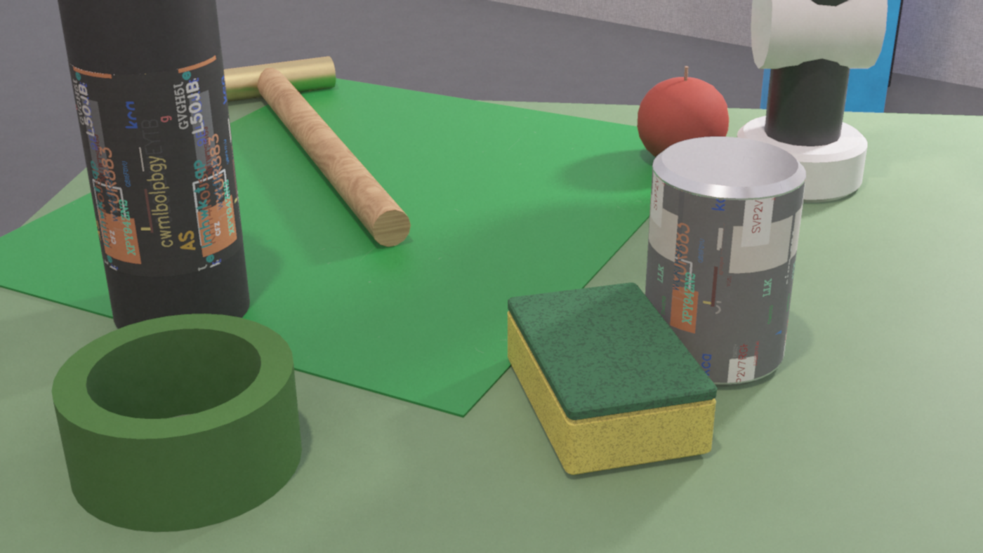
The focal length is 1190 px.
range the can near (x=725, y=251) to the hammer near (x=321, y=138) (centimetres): 37.8
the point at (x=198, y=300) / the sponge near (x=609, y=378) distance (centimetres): 23.5
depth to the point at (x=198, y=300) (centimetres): 63.8
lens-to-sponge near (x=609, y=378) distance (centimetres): 54.0
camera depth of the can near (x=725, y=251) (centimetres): 56.4
